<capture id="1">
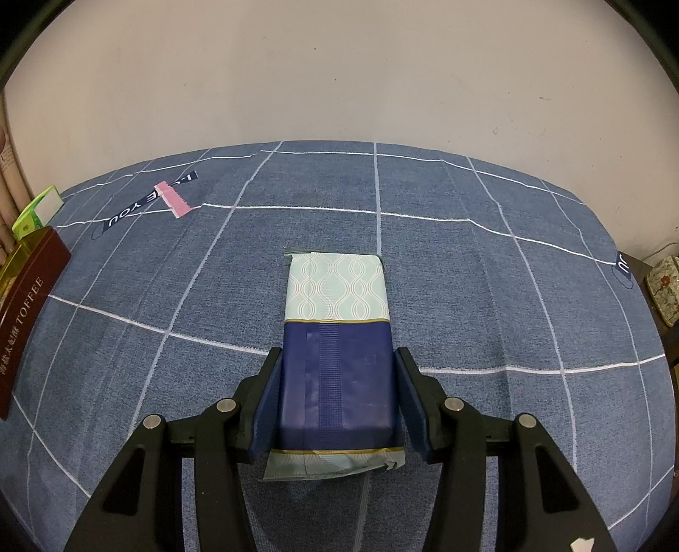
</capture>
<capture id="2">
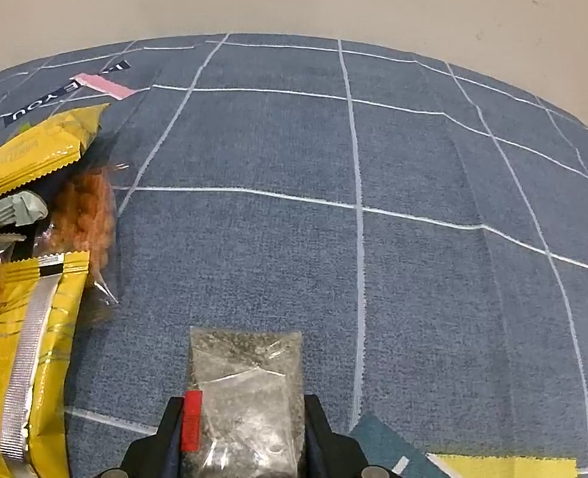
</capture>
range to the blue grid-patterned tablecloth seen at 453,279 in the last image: 16.5 cm
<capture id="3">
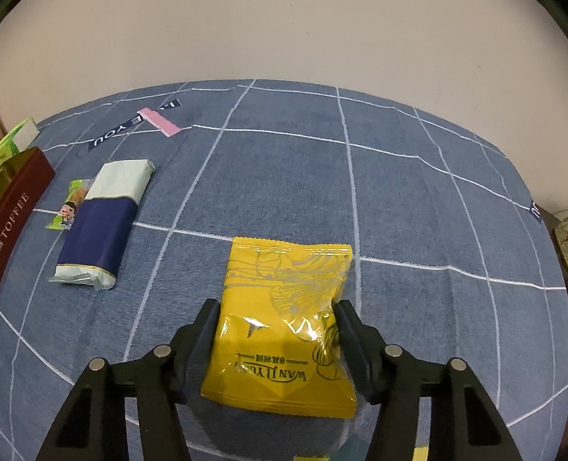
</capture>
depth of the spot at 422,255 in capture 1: 17.1 cm
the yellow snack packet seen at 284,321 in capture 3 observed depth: 10.2 cm
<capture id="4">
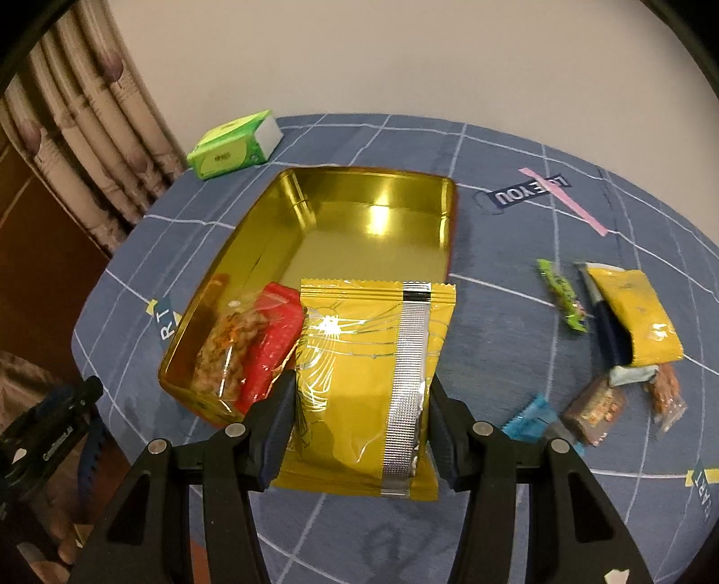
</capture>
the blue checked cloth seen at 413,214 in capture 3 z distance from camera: 16.8 cm
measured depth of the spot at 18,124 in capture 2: 26.3 cm
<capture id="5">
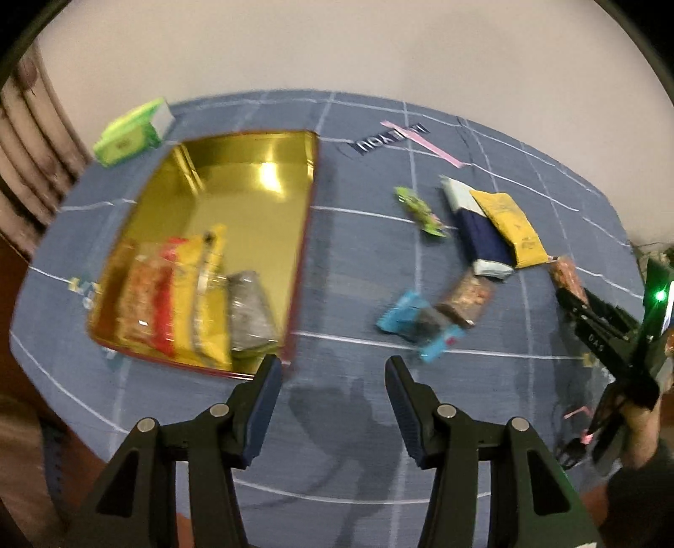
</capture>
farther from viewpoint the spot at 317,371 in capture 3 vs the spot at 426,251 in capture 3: the spot at 426,251 in capture 3
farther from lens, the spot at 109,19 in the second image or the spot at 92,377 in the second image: the spot at 109,19 in the second image
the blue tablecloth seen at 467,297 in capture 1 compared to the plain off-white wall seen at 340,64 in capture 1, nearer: the blue tablecloth
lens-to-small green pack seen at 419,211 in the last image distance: 23.2 cm
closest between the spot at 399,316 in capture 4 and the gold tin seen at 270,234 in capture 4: the spot at 399,316 in capture 4
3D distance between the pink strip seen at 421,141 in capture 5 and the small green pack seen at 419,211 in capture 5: 15.6 cm
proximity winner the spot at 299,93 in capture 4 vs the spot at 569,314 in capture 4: the spot at 569,314 in capture 4
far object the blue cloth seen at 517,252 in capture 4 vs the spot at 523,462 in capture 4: the blue cloth seen at 517,252 in capture 4
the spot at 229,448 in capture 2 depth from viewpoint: 8.5 cm
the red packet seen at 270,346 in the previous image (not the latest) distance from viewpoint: 19.7 cm
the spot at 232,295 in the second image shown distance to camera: 15.0 cm
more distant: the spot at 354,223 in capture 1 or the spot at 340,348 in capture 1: the spot at 354,223 in capture 1
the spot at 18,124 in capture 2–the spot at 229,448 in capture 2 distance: 34.1 cm
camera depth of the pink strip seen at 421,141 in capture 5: 30.4 cm
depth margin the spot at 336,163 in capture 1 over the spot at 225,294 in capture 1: 10.7 cm
